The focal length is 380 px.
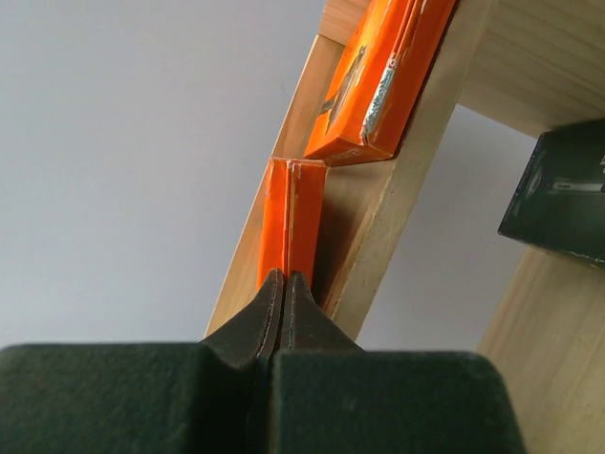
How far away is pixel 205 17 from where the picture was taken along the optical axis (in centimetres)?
38.1

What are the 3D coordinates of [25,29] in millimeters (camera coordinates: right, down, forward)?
(-284, -203, 385)

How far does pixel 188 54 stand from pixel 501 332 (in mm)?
424

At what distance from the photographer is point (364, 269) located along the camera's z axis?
0.156 meters

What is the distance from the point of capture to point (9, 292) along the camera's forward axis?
46.6 centimetres

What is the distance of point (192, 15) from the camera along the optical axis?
14.93 inches

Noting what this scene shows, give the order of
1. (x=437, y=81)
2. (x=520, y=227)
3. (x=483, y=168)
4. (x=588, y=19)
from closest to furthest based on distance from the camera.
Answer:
(x=437, y=81) < (x=588, y=19) < (x=520, y=227) < (x=483, y=168)

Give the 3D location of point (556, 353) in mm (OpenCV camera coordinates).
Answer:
(203, 101, 293)

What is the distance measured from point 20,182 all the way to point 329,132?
419 millimetres

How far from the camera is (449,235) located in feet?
1.488

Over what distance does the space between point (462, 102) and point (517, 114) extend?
46 mm

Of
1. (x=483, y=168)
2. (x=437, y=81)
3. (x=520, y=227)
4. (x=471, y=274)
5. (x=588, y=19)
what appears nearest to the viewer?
(x=437, y=81)

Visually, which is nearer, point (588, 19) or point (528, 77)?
point (588, 19)

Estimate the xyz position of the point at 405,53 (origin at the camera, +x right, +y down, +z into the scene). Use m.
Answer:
(0.039, -0.065, 0.139)

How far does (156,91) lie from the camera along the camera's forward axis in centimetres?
40.5

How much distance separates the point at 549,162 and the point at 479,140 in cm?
12.9

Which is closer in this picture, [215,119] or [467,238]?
[215,119]

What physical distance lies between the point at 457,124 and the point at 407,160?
31.3cm

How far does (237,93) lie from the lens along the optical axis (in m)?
0.409

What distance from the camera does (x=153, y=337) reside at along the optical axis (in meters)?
0.476

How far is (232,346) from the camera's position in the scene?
0.251 ft

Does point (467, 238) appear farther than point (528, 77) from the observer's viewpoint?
Yes

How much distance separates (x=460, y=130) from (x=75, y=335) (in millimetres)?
537
